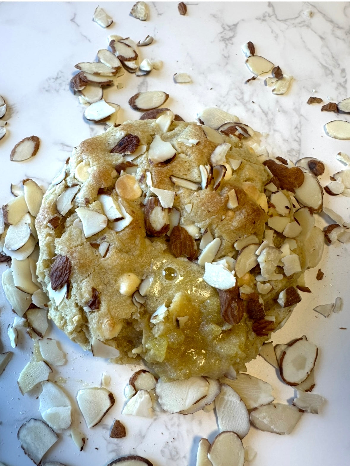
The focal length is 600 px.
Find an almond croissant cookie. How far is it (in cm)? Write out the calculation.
Pixel: (173, 246)
Opposite edges: (36, 221), (313, 265)
Apparent size = √((313 - 36)² + (265 - 221)²) = 280 px
Physical size ≈ 10.6 cm
Depth = focal length · physical size / apparent size = 600 · 10.6 / 280 = 22.7 cm
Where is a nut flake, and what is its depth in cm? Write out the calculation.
Pixel: (25, 149)
Opposite edges: (10, 159), (39, 139)
Apparent size = √((39 - 10)² + (159 - 139)²) = 35 px
Physical size ≈ 1.6 cm
Depth = focal length · physical size / apparent size = 600 · 1.6 / 35 = 27.4 cm
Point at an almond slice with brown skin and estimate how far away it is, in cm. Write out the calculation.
Pixel: (276, 418)
Opposite edges: (250, 418), (300, 417)
Apparent size = √((300 - 250)² + (418 - 417)²) = 50 px
Physical size ≈ 1.9 cm
Depth = focal length · physical size / apparent size = 600 · 1.9 / 50 = 22.8 cm
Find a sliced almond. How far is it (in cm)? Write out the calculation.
Pixel: (231, 412)
Opposite edges: (221, 384), (242, 438)
Apparent size = √((242 - 221)² + (438 - 384)²) = 58 px
Physical size ≈ 2.2 cm
Depth = focal length · physical size / apparent size = 600 · 2.2 / 58 = 22.8 cm
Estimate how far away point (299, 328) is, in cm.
24.5
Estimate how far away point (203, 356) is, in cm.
22.4
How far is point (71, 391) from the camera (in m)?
0.234
